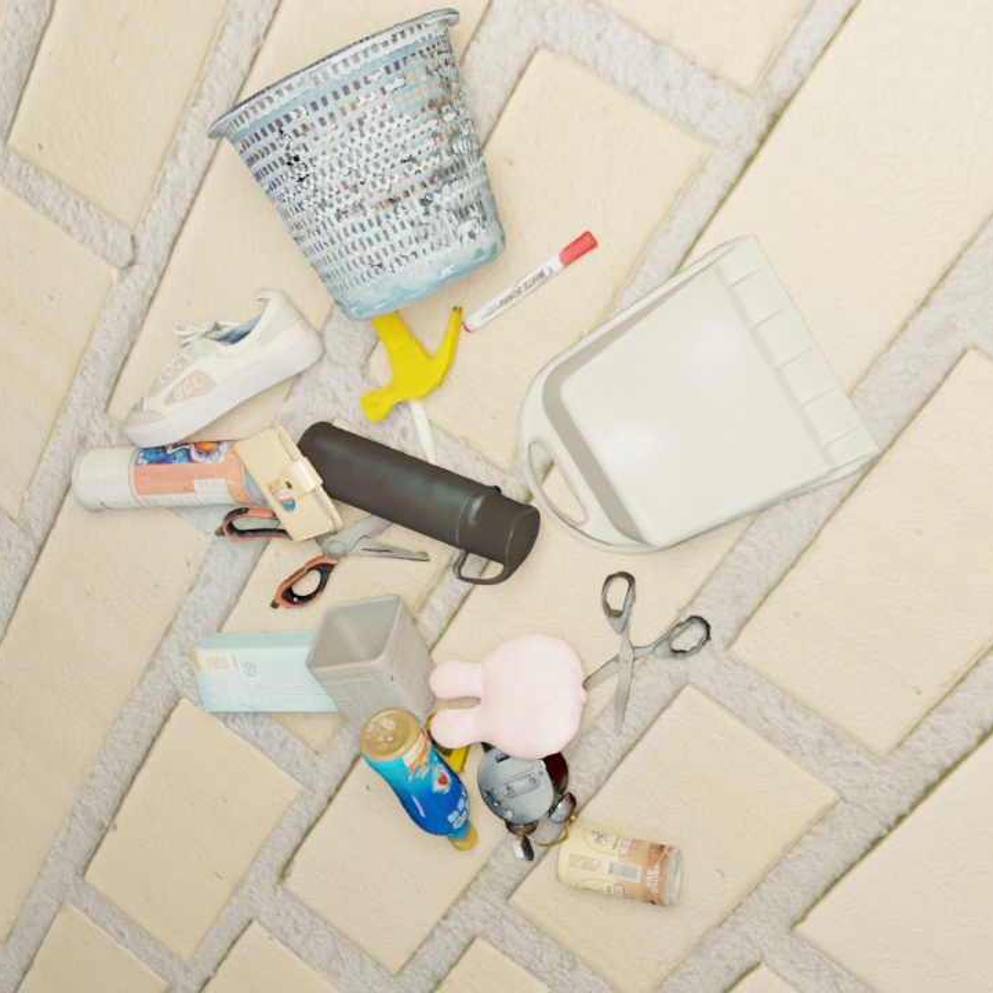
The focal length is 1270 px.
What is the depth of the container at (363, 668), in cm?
126.5
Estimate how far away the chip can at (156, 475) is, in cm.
131.6
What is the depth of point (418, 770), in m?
1.238
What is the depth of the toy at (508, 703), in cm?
123.3
